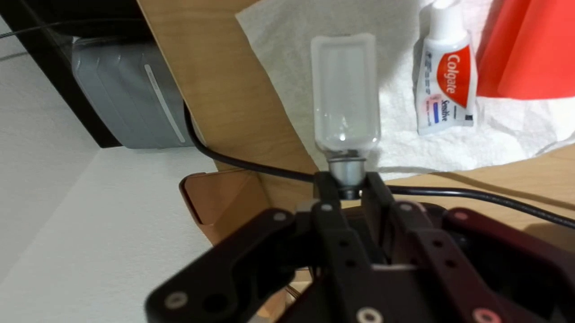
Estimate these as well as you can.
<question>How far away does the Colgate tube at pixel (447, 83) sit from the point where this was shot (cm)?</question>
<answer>21.3 cm</answer>
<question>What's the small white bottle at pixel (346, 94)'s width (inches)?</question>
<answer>1.2 in</answer>
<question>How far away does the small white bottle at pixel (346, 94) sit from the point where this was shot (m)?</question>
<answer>0.155 m</answer>
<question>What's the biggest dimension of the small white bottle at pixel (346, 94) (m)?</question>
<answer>0.076 m</answer>
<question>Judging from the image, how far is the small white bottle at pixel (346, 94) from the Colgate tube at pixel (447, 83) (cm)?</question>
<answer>9.7 cm</answer>
